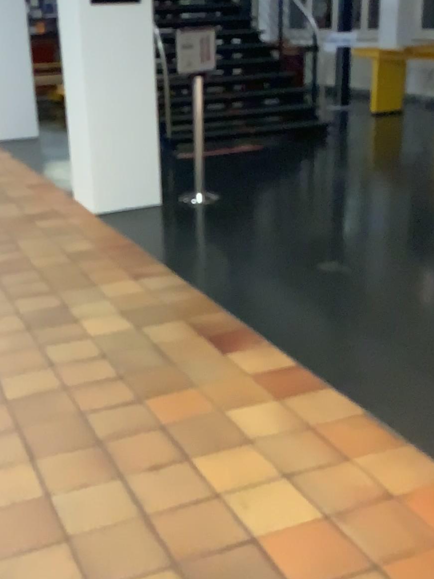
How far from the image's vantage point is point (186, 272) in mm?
4735

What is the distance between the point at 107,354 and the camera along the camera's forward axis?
3623 mm

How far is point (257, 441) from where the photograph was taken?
2.87 metres

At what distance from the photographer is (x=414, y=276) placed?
14.8 ft

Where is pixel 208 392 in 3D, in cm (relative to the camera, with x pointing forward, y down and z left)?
(325, 43, 4)

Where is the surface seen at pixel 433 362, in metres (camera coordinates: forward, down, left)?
(3.47, 0.32, -0.94)

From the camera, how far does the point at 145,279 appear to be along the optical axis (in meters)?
4.59

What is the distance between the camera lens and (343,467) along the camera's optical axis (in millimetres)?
2692

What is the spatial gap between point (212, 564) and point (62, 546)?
45 centimetres

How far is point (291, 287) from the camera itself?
4412 mm

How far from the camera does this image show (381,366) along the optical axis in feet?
11.3

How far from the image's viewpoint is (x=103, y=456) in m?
2.79

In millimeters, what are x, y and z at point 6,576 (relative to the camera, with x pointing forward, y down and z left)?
(2190, 809, 594)
